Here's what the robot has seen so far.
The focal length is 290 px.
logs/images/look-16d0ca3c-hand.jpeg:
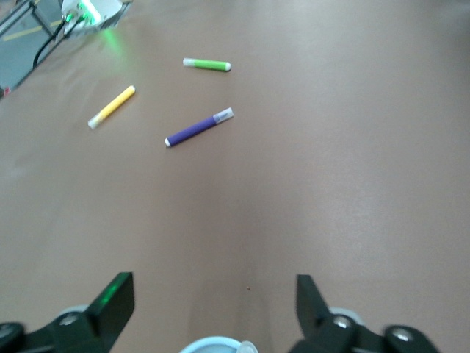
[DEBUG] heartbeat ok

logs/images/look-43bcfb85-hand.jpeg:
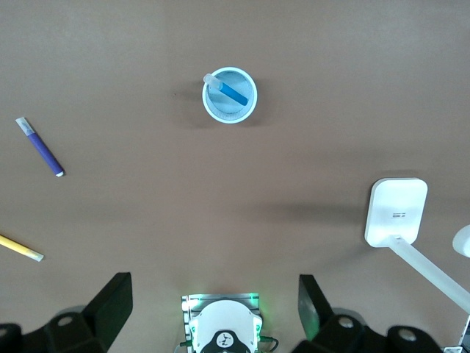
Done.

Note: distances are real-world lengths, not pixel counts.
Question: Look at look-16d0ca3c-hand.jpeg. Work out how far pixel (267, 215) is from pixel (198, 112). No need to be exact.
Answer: 11 in.

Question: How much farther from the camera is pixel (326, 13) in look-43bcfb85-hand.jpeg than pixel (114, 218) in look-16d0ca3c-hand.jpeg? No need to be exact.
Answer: 3 in.

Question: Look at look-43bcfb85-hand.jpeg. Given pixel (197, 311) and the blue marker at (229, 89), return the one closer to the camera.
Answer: The blue marker at (229, 89).

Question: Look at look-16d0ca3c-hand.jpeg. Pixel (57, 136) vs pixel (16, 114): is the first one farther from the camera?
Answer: No.

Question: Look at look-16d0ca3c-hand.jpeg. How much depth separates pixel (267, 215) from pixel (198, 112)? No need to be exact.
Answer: 7 in.

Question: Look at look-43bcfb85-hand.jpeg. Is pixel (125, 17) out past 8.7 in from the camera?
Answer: Yes.

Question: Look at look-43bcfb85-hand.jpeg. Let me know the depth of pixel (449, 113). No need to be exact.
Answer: 23 in.

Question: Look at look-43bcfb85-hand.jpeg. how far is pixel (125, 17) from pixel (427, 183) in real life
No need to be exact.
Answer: 28 in.

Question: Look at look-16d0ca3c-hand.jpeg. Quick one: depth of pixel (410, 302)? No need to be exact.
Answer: 11 in.

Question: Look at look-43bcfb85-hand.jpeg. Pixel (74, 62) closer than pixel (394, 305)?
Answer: Yes.

